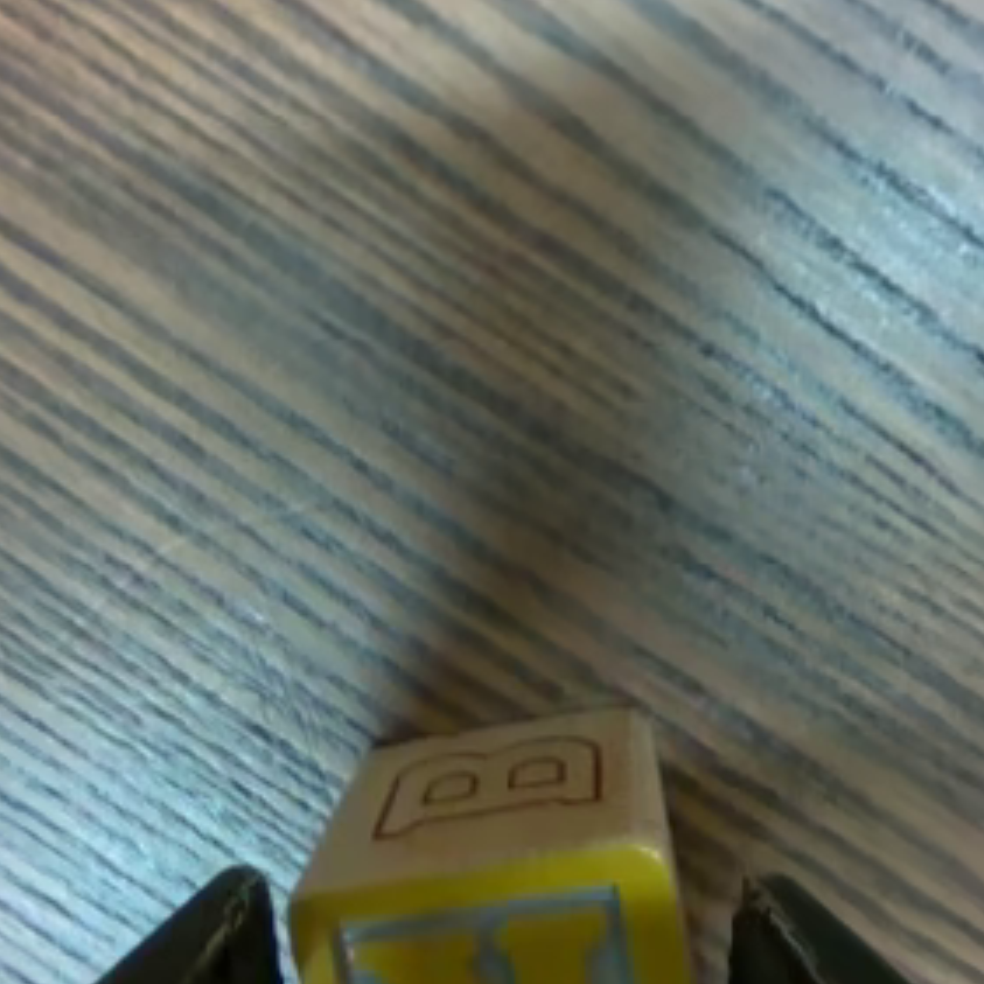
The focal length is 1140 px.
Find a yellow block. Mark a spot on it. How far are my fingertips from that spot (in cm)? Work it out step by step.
Where the fingertips would meet: at (496, 934), depth ≈ 9.5 cm
Yellow block: at (509, 940), depth ≈ 8.4 cm
Forward = object depth − fingertip depth = 8.4 − 9.5 = -1.1 cm
Right of the fingertips ≈ 0.1 cm
Down from the fingertips ≈ -0.4 cm
Total distance = √(forward² + right² + down²) = √((-1.1)² + 0.1² + (-0.4)²) = 1.2 cm
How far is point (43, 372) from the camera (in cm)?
11.1
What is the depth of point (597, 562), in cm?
11.0
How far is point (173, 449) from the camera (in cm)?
11.2
